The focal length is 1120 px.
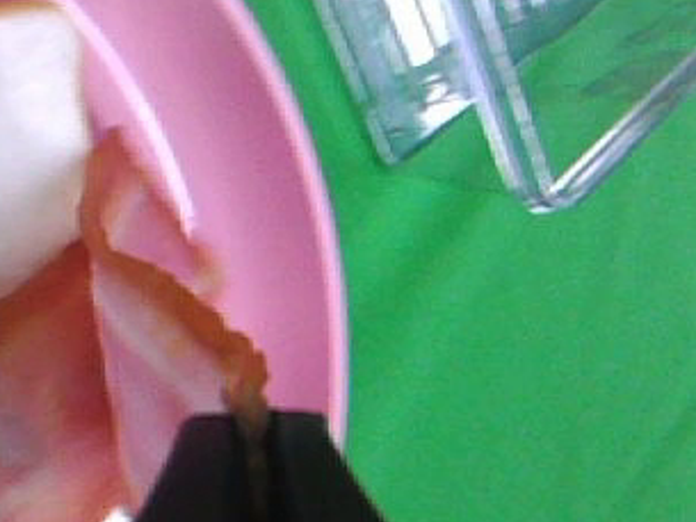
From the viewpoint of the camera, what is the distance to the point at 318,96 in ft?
0.851

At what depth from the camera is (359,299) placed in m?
0.272

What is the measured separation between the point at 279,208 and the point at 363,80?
60 mm

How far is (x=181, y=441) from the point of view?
109 millimetres

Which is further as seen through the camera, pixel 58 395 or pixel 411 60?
pixel 411 60

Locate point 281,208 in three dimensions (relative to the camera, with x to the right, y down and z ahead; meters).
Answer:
(-0.013, -0.010, 0.218)

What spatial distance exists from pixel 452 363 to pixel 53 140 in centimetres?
14.5

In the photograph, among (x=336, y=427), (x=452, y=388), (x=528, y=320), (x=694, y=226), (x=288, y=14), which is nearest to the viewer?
(x=336, y=427)

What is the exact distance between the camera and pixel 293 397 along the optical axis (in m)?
0.226

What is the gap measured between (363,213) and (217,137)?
6.6cm

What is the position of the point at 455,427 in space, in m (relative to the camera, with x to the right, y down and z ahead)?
(0.028, 0.043, 0.300)

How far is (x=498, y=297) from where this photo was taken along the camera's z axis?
12.17 inches

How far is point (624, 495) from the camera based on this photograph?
35.9 cm

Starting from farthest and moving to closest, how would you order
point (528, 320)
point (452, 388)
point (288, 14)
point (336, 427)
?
point (528, 320) > point (452, 388) > point (288, 14) > point (336, 427)

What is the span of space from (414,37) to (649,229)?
0.123m

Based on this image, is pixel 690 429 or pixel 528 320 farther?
pixel 690 429

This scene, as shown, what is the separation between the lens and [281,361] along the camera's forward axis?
22.5cm

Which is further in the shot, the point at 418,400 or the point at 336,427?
the point at 418,400

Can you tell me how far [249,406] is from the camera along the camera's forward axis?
117mm

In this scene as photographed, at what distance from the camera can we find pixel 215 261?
0.724 ft

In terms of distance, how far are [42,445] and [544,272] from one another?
0.601 feet

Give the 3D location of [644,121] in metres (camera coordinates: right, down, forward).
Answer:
(0.068, -0.032, 0.266)
